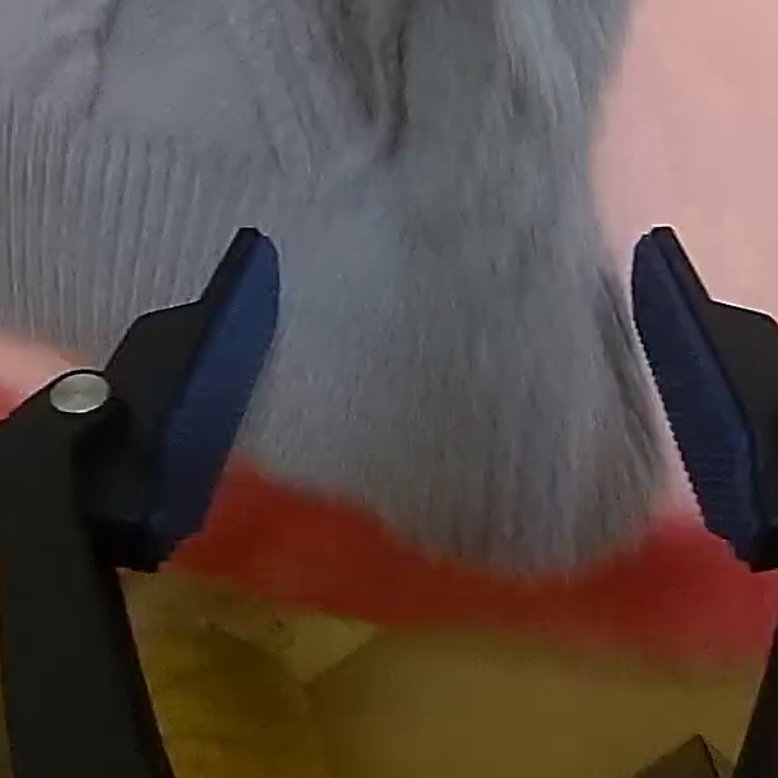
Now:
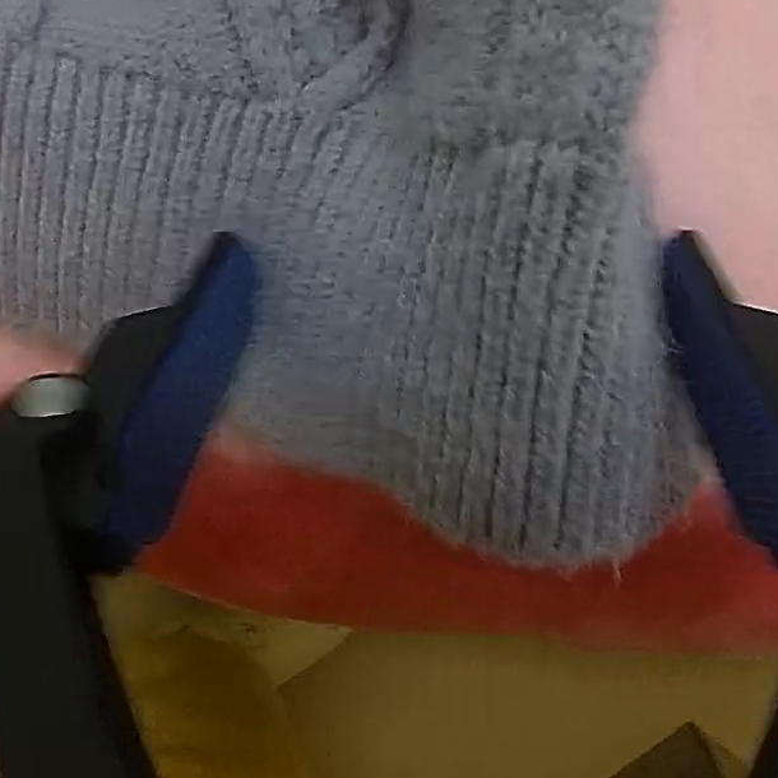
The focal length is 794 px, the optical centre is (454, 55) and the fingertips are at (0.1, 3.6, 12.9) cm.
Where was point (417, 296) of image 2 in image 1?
[405, 351]
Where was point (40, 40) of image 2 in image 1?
[95, 114]
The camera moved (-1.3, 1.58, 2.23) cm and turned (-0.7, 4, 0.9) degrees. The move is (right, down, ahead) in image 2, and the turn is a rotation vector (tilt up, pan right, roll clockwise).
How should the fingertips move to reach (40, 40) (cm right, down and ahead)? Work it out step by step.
Match in image 1: (95, 114)
Lens distortion: too large to triangulate
Depth by eye ≈ 13.4 cm
Right of the camera ≈ -7.8 cm
Down from the camera ≈ -0.3 cm
From the fingertips = (right, down, depth) - fingertips = (-7.8, -0.3, 13.4) - (0.1, 3.6, 12.9) = (-7.9, -3.9, 0.5) cm
Between the fingers? no
